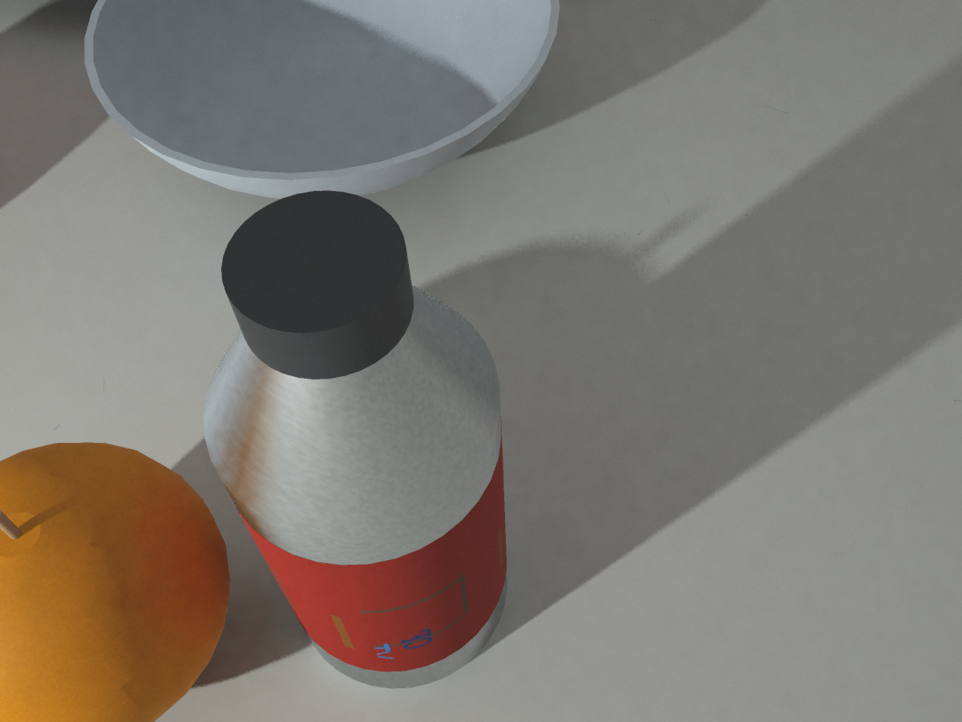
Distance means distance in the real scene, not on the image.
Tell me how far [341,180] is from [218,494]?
0.103 metres

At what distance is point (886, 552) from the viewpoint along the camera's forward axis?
274mm

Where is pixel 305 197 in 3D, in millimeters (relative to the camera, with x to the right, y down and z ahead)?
(-30, -28, 166)

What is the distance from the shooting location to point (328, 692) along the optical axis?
0.845 feet

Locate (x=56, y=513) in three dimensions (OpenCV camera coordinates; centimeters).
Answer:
(-9.3, 3.4, 21.5)

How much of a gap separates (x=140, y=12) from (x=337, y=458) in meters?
0.271

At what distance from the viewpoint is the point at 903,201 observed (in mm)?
347

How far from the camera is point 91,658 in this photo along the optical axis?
0.208 metres

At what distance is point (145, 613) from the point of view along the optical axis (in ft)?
0.703

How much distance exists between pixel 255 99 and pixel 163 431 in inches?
5.83

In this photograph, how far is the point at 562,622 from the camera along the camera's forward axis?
266 millimetres

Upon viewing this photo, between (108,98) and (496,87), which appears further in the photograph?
(496,87)

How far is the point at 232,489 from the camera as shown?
18.2 cm

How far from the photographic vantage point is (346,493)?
6.83 inches

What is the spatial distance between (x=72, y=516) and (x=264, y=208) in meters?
0.095

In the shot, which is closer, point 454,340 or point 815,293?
point 454,340

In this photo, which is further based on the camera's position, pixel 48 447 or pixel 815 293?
pixel 815 293

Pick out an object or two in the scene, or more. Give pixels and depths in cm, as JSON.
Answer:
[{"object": "bottle", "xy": [361, 441], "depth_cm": 16.9}]
